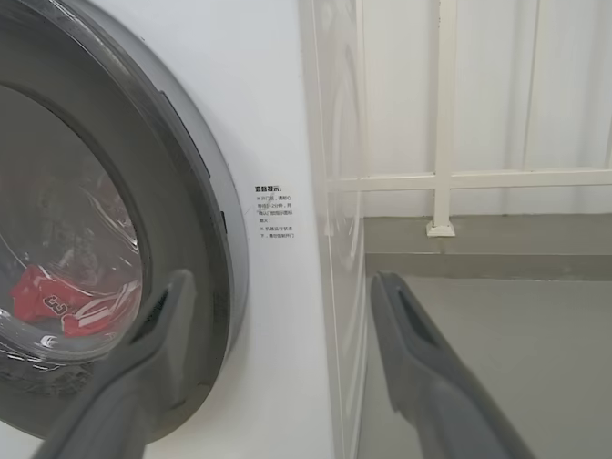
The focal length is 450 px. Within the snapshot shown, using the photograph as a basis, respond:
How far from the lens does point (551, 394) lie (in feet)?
2.645

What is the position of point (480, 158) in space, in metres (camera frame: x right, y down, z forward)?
(0.491, -0.201, 1.325)

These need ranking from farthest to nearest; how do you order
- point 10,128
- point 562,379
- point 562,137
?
1. point 562,137
2. point 562,379
3. point 10,128

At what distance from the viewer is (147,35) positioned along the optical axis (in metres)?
0.332

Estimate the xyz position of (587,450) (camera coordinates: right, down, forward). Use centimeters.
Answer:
(42.8, 33.7, 69.1)

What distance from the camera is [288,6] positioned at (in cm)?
30.9

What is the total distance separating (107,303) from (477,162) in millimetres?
1126

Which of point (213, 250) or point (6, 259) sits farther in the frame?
point (6, 259)

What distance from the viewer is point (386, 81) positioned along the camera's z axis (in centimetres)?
131.1

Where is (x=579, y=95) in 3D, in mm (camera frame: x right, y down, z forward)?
(698, -345, 1208)

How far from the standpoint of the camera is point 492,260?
1.186 m

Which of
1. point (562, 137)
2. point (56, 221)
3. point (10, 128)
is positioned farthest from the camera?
point (562, 137)

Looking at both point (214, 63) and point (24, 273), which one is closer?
point (214, 63)

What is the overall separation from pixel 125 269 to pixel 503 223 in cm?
116.6

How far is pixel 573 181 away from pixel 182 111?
1195 millimetres

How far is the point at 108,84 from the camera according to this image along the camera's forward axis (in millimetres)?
295

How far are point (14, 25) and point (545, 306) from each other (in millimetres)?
1129

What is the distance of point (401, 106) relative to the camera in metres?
1.324

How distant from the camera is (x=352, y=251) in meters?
0.637

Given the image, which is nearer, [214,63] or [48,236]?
[214,63]

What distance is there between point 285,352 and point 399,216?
1094 millimetres

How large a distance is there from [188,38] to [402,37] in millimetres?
1071

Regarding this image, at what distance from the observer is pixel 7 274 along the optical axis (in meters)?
0.535
